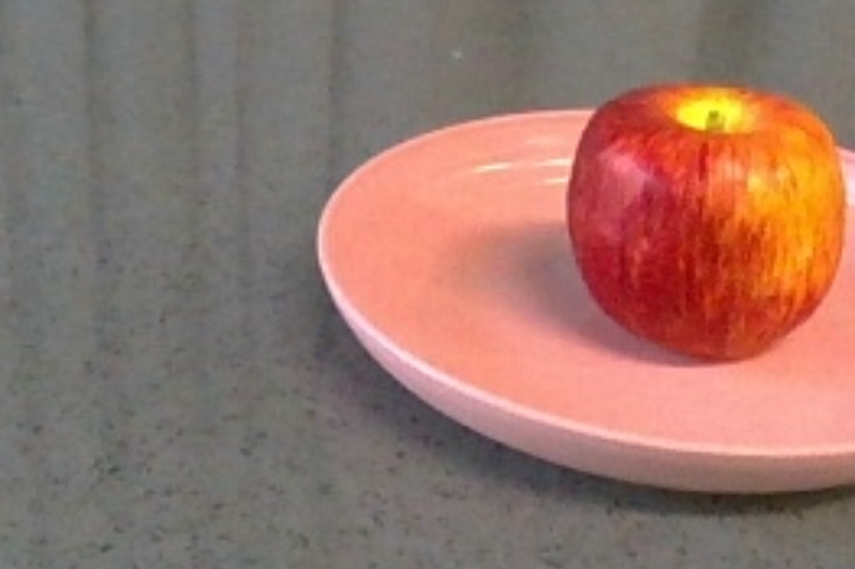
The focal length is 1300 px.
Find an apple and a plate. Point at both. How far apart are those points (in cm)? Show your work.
Apple: at (703, 219), depth ≈ 31.1 cm
Plate: at (479, 313), depth ≈ 36.6 cm
Offset across the image ≈ 5.2 cm
Depth offset = 36.6 - 31.1 = 5.5 cm
Straight-line distance = sqrt(offset across the image^2 + depth offset^2) = sqrt(5.2^2 + 5.5^2) = 7.6 cm
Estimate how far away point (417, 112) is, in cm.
52.2
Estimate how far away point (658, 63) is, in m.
0.582
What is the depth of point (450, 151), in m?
0.416
